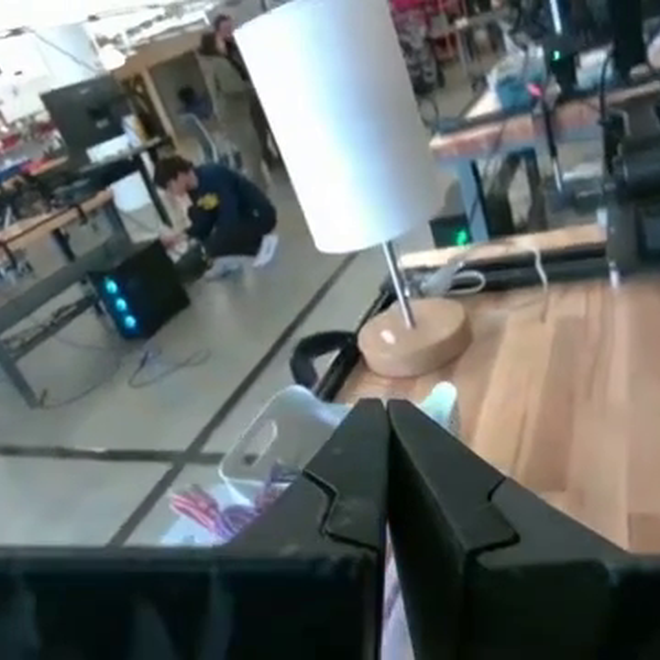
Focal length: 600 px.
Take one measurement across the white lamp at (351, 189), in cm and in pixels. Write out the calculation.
Actual span: about 14.9 cm
Endpoints: (302, 208), (431, 159)
Span in pixels = sqrt((431 - 302)^2 + (208 - 159)^2) = 138 px
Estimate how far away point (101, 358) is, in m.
3.75
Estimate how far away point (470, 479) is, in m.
0.07
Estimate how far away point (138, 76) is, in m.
5.01
